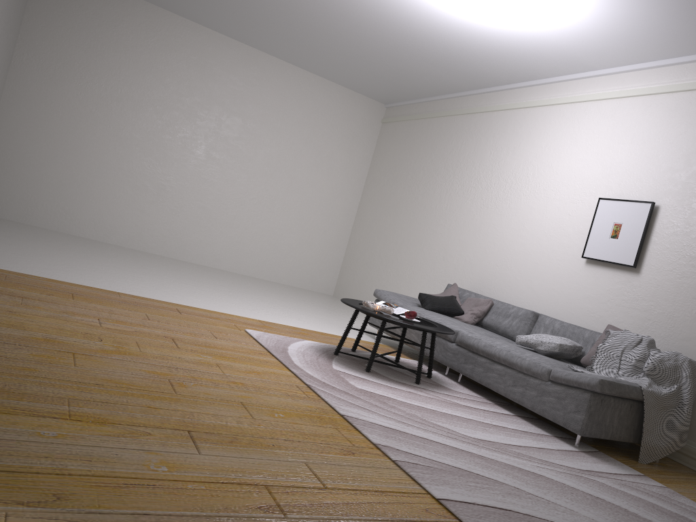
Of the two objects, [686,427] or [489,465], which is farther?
[686,427]

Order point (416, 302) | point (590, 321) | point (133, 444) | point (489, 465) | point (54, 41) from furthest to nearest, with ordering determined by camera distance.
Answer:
point (54, 41) > point (416, 302) > point (590, 321) > point (489, 465) > point (133, 444)

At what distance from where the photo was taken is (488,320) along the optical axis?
19.4ft

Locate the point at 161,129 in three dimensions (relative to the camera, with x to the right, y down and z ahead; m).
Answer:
(-2.88, -1.81, 8.22)

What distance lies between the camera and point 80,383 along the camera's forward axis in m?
2.54

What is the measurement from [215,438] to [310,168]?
7285 millimetres

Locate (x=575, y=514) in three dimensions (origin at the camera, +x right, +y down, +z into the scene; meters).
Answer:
(0.89, 1.11, 2.63)

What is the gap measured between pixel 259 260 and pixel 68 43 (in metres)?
3.80

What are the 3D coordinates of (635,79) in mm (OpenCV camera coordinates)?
(2446, -1687, 5587)

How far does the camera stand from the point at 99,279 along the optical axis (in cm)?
522

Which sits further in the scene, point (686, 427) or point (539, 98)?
point (539, 98)

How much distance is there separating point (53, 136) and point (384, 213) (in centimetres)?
453

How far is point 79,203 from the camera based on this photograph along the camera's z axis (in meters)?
7.90

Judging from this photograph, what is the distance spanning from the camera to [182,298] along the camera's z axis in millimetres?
5427

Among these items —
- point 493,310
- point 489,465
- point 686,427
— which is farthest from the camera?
point 493,310

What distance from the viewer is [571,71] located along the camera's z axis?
6.18 meters

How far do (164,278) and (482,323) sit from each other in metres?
3.34

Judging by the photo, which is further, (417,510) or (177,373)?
(177,373)

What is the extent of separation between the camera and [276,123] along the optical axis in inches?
353

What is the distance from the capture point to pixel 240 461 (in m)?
2.21

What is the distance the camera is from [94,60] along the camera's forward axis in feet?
25.3

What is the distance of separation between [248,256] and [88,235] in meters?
2.20

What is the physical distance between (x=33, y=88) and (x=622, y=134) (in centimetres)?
685
